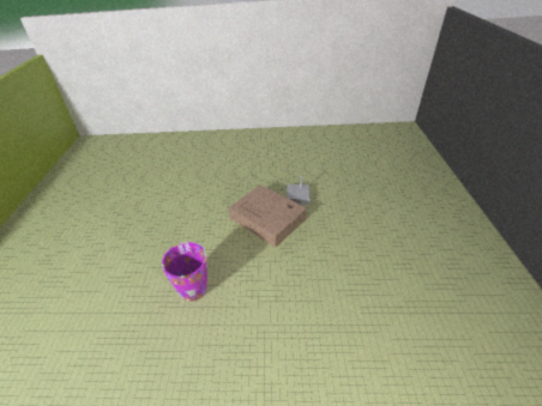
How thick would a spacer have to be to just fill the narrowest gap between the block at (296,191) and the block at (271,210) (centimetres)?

1.4

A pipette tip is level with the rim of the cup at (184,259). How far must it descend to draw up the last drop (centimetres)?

10.5

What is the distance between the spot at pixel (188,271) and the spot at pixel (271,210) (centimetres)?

26.4

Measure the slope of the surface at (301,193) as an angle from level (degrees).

3

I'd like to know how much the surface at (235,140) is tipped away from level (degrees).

0

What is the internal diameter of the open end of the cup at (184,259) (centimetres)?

8.4

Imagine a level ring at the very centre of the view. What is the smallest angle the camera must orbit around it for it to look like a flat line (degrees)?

42

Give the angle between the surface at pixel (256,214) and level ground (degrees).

4

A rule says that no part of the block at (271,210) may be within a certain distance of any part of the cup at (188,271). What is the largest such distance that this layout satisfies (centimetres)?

17.3

